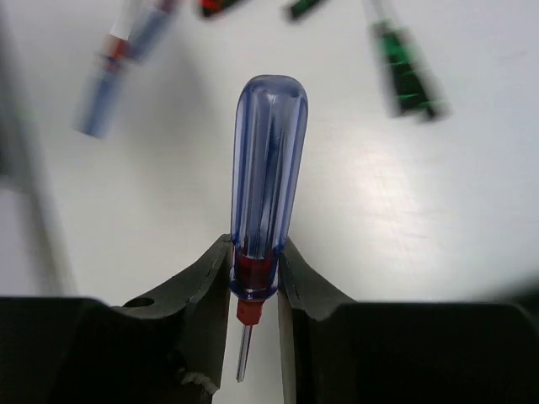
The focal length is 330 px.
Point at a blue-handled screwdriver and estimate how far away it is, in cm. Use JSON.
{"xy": [272, 105], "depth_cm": 9.1}
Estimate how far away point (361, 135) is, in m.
0.329
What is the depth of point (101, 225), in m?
0.386
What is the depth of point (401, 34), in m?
0.327
